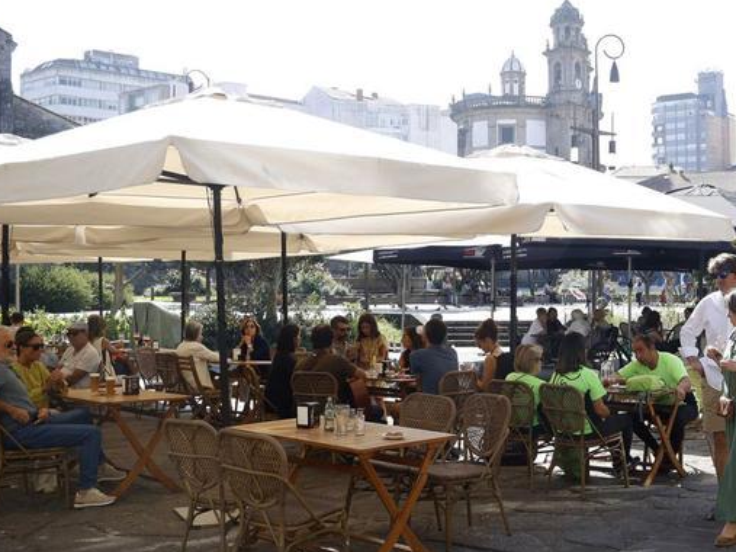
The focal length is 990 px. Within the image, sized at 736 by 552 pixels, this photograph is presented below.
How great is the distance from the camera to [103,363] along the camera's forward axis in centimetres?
953

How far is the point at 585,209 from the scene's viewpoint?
22.9ft

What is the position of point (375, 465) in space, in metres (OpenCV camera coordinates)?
(0.04, 1.07, 5.62)

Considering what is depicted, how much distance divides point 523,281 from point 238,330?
5691 cm

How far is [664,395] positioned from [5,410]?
177 inches

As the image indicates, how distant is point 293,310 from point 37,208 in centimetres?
1443

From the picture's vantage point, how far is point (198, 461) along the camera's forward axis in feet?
16.0

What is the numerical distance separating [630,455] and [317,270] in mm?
23620

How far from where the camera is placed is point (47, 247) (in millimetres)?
13387

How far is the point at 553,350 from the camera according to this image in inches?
467

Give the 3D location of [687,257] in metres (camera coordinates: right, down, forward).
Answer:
(4.54, -0.26, 13.82)

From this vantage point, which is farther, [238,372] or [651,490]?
[238,372]

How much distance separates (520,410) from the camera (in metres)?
6.87

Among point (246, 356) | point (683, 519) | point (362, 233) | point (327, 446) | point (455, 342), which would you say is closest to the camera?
point (327, 446)

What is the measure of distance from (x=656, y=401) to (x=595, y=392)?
0.74 meters

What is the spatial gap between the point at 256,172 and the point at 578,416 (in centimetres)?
314

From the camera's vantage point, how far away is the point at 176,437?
4.90 m

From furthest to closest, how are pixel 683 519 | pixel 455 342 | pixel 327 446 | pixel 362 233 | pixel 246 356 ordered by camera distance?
pixel 455 342 > pixel 246 356 > pixel 362 233 > pixel 683 519 > pixel 327 446

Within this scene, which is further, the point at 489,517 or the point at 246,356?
the point at 246,356

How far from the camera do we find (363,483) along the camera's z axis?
7007 millimetres

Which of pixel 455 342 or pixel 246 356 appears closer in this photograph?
pixel 246 356

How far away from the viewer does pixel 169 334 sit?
19.6m

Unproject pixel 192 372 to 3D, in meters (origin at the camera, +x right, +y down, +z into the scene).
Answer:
(-1.63, 0.90, 9.44)
